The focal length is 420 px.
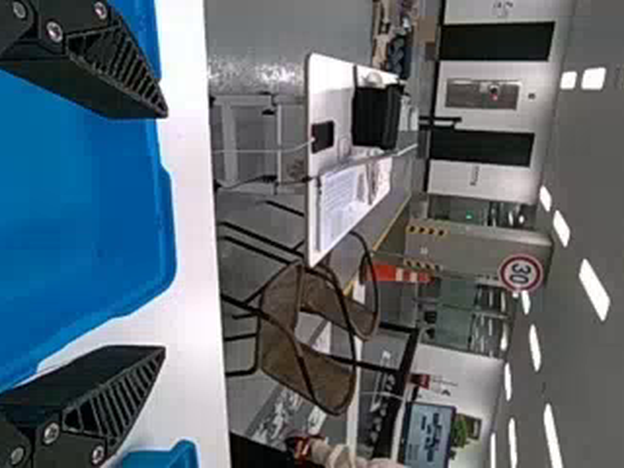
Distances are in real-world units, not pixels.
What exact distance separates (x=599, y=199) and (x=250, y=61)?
5.004 m

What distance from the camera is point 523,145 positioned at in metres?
8.661

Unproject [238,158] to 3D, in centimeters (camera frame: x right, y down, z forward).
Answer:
(-37.1, -38.3, 215.6)

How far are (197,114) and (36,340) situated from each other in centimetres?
35.0

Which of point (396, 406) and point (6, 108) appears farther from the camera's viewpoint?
point (396, 406)

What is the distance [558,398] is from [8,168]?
23.170 feet

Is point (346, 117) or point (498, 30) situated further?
point (498, 30)

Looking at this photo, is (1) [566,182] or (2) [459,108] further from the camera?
(2) [459,108]

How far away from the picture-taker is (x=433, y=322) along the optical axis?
401.95 inches

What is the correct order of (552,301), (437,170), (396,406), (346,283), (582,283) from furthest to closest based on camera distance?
(437,170) > (552,301) > (582,283) > (346,283) > (396,406)

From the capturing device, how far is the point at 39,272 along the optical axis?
382 mm

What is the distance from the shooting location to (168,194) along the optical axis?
0.419 metres

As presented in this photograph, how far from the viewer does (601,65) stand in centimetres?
577.9

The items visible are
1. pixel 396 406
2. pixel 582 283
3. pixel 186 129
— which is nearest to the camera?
pixel 186 129

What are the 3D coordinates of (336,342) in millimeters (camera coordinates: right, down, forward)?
(259, 1143, 4450)

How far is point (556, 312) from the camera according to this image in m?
6.524

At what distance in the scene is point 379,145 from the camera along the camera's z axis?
144.5cm

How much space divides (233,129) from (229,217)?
2.830ft

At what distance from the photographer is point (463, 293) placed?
9.927m

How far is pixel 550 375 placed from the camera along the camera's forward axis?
6368 millimetres

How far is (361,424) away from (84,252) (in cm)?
667.6

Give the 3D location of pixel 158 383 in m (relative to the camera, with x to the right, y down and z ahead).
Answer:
(-0.204, 0.199, 0.564)

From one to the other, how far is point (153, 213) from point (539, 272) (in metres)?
5.003
